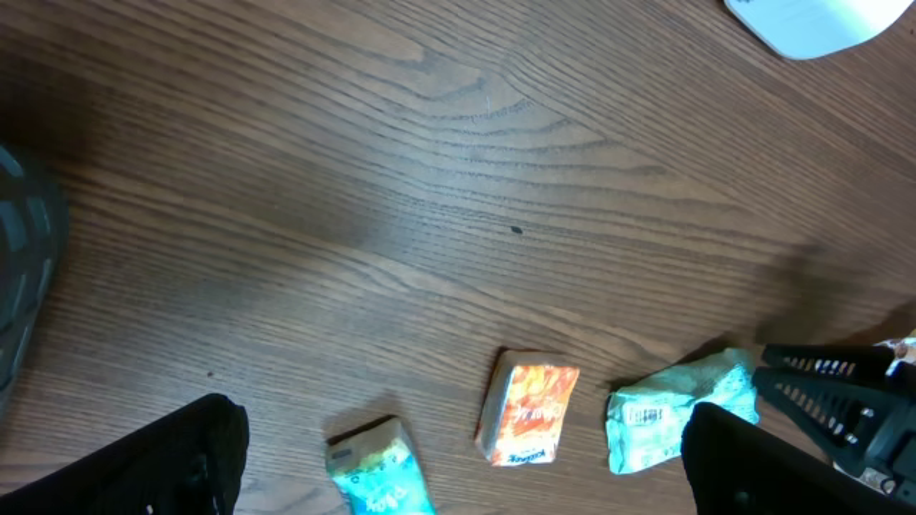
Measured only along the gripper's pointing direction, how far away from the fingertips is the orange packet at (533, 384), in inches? 6.6 inches
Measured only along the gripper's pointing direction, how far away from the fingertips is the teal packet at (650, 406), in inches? 7.4 inches
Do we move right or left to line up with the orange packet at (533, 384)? Right
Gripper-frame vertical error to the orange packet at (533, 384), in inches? Down: 5.3 inches
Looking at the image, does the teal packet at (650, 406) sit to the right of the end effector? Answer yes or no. Yes
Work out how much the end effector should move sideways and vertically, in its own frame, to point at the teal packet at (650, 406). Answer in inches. Right: 5.5 inches, then down: 6.9 inches
